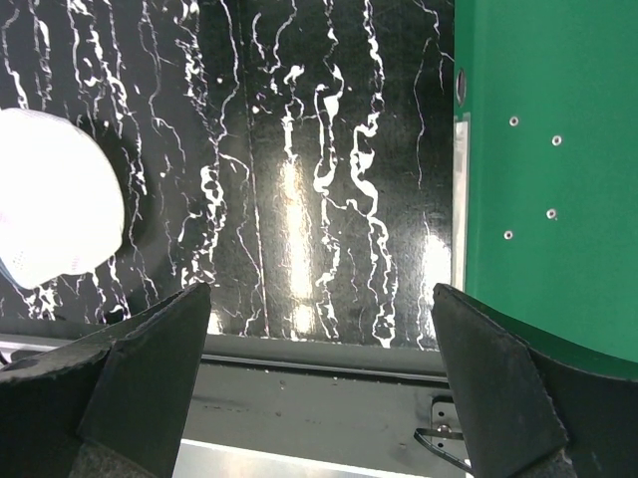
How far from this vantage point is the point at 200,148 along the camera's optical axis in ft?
1.392

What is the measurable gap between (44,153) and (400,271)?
1.307ft

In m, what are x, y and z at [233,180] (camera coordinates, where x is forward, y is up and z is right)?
(0.423, 0.068, -0.097)

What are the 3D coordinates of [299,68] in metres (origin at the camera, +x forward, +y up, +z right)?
(0.376, 0.170, -0.023)

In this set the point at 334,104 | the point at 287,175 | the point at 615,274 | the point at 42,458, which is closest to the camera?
the point at 42,458

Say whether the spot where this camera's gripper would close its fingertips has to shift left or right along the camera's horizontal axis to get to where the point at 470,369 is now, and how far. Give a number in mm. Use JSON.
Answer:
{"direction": "right", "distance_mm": 44}

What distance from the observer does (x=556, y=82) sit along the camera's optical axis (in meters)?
0.267

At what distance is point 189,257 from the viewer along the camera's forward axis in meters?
0.463

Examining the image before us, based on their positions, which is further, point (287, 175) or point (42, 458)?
point (287, 175)

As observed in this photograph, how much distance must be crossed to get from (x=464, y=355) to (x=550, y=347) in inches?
1.31

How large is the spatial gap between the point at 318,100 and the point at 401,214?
0.452 ft

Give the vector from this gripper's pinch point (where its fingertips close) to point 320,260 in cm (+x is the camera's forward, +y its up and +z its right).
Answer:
(27.0, 0.1, -0.1)

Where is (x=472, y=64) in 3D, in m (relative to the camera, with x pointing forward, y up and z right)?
(0.270, 0.125, 0.104)

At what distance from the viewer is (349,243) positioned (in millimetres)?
406

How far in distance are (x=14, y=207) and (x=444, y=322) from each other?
44.6cm

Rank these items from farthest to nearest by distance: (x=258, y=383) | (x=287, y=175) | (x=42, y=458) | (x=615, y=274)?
(x=258, y=383) → (x=287, y=175) → (x=615, y=274) → (x=42, y=458)

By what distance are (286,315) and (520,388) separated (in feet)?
1.237

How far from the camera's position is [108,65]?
1.410 feet

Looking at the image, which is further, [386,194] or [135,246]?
[135,246]

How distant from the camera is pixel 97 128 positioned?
453mm

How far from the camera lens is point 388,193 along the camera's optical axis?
1.256 feet

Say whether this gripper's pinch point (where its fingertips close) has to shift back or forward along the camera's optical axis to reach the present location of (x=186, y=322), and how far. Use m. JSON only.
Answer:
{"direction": "back", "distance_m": 0.024}

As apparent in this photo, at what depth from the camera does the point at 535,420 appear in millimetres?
78

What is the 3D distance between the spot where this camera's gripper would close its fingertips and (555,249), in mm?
231

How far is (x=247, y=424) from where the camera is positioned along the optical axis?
498 millimetres

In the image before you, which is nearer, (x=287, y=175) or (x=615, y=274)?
(x=615, y=274)

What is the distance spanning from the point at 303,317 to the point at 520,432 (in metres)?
0.367
